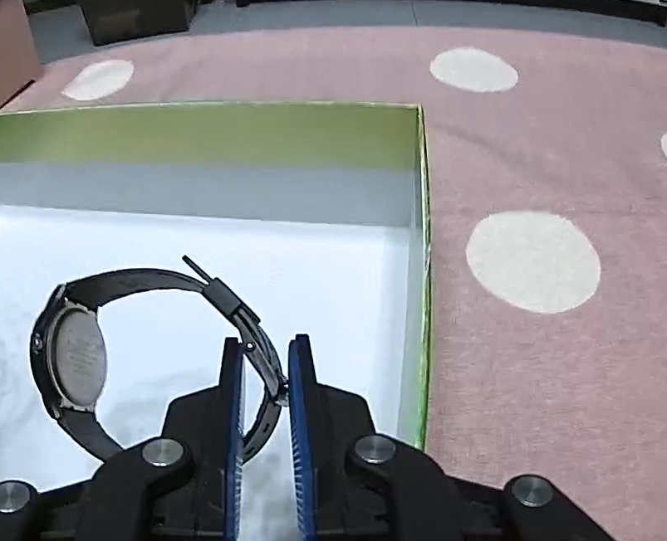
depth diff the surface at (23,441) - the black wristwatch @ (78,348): 5 centimetres
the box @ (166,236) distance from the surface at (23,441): 13 centimetres
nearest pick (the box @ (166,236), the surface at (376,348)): the surface at (376,348)
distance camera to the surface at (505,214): 27 centimetres
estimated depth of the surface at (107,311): 23 centimetres
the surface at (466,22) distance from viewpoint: 146 centimetres
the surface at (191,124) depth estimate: 22 centimetres
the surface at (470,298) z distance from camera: 23 centimetres
